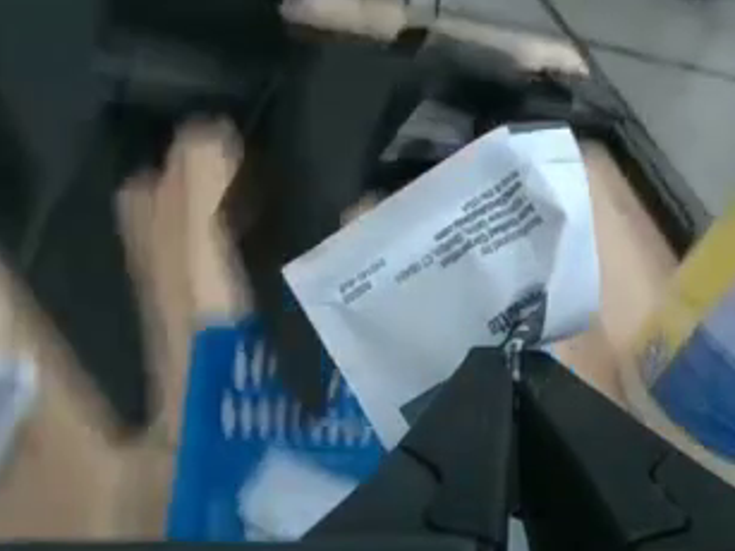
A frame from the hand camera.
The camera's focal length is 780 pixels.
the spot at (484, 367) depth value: 98 mm.
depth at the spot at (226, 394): 297 mm.
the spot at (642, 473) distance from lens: 68 mm.
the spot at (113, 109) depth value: 169 mm.
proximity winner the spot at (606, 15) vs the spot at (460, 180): The spot at (460, 180).
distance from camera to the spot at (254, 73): 175 mm.
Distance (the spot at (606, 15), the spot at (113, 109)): 3753 mm.
